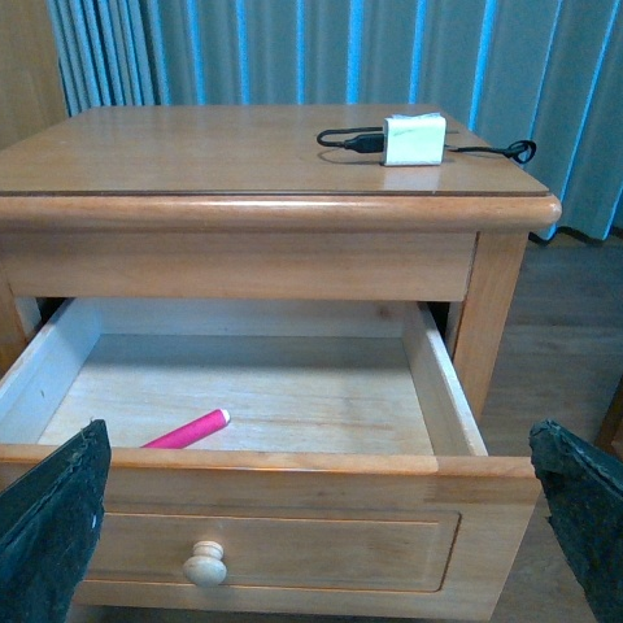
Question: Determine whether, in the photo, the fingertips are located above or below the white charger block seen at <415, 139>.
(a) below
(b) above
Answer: a

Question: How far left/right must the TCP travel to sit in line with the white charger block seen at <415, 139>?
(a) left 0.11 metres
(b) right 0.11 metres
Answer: b

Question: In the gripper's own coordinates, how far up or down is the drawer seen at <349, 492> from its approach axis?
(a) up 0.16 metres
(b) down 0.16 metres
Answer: b

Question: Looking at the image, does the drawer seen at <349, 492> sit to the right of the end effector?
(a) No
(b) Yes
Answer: b

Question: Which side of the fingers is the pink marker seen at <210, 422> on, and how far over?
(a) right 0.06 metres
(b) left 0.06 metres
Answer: b

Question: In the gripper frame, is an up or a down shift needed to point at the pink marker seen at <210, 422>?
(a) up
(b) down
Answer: b

